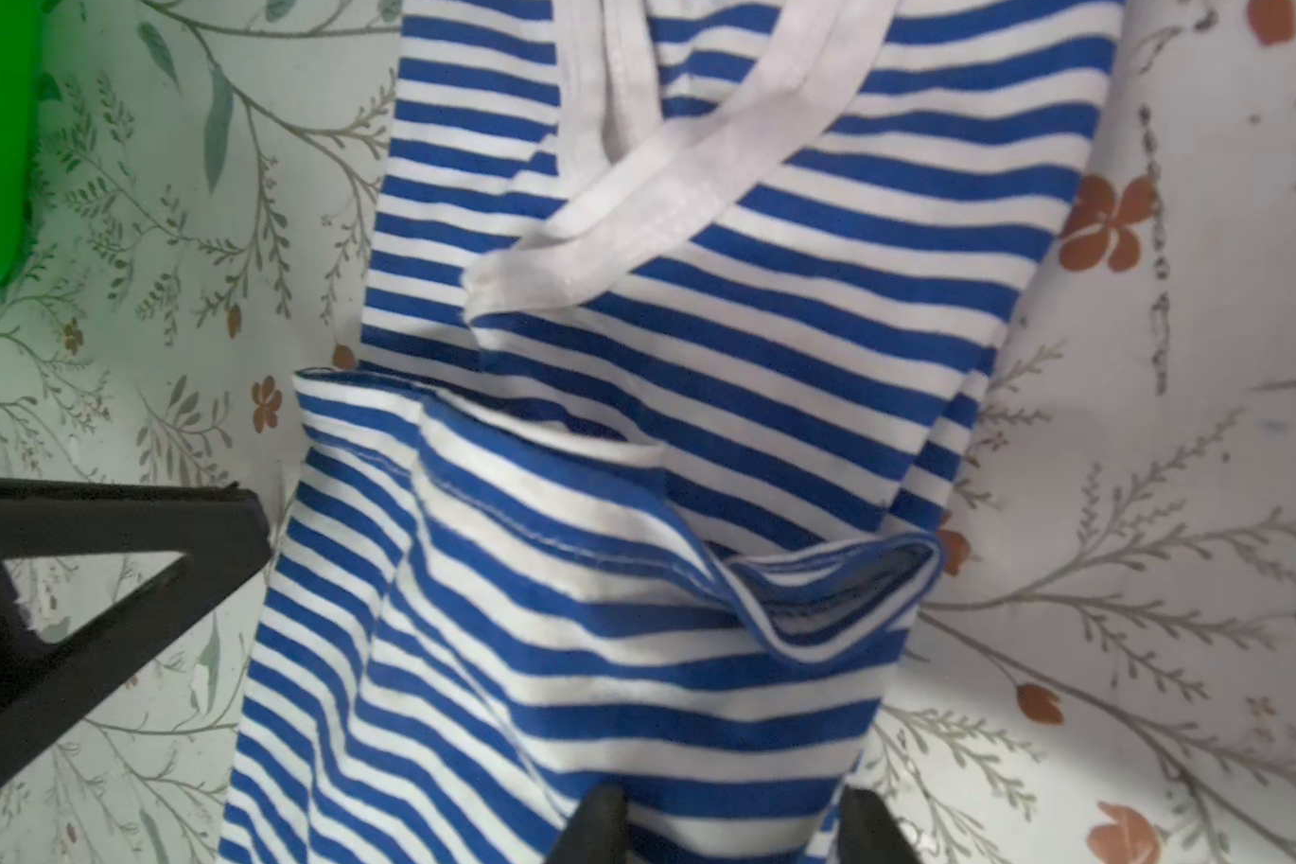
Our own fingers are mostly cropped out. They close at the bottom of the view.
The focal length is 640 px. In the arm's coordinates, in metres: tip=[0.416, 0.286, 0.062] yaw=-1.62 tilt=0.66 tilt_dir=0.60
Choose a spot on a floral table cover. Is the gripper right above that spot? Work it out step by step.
Floral table cover: at (1259, 760)
Going straight down, the gripper lands at: (726, 825)
Offset right in the image ≈ 0.076 m
Offset up in the image ≈ 0.005 m
Image right, in the arm's axes = (cos(yaw), sin(yaw)) = (cos(-1.62), sin(-1.62)) = (-0.049, -0.999)
Image up, in the arm's axes = (-sin(yaw), cos(yaw)) = (0.999, -0.049)
Move = offset right × image right + offset up × image up = 0.076 × (-0.049, -0.999) + 0.005 × (0.999, -0.049) = (0.001, -0.076) m
Goal = tip + move = (0.416, 0.286) + (0.001, -0.076) = (0.417, 0.210) m
Distance to move = √(0.001² + (-0.076)²) = 0.076 m
Lined up (within 0.02 m)? 0.076 ≥ 0.02, so no
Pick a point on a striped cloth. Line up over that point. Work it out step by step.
Striped cloth: at (742, 133)
Going straight down, the gripper lands at: (726, 825)
Offset right in the image ≈ -0.008 m, after correcting for the viewing angle (in raw pixels, the point is right of the landing spot)
Offset up in the image ≈ 0.112 m
Image right, in the arm's axes = (cos(yaw), sin(yaw)) = (cos(-1.62), sin(-1.62)) = (-0.049, -0.999)
Image up, in the arm's axes = (-sin(yaw), cos(yaw)) = (0.999, -0.049)
Move = offset right × image right + offset up × image up = -0.008 × (-0.049, -0.999) + 0.112 × (0.999, -0.049) = (0.112, 0.003) m
Goal = tip + move = (0.416, 0.286) + (0.112, 0.003) = (0.528, 0.289) m
Distance to move = √(0.112² + 0.003²) = 0.112 m
Lined up already (within 0.02 m)? 0.112 ≥ 0.02, so no
